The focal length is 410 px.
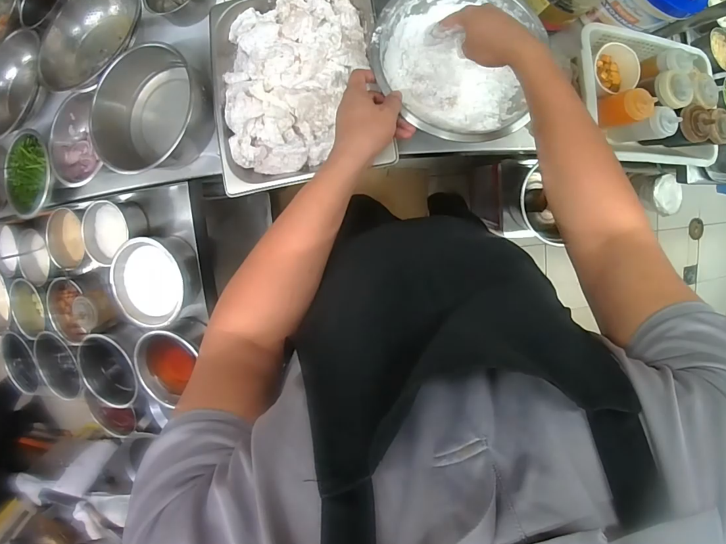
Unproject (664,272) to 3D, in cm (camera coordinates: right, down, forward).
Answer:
(26.2, 0.5, 28.3)

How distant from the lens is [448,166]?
54.92 inches

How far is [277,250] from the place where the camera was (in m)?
0.426

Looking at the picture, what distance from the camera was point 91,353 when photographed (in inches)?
29.00

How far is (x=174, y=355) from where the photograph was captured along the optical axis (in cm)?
71.1

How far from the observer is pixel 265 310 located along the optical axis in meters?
0.408

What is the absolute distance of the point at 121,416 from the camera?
97.4cm

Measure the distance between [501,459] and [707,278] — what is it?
214.2 cm

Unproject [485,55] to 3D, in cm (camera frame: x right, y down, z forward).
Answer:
(13.3, -24.7, 39.7)

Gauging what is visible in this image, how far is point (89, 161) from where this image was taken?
597 millimetres

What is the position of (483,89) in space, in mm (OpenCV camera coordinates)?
(183, -288, 569)

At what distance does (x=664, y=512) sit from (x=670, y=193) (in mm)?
1581

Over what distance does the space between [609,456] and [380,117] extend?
1.380 feet

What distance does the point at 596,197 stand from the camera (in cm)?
35.4

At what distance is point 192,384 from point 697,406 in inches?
15.64

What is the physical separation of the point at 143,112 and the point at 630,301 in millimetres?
733

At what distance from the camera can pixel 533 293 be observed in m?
0.286
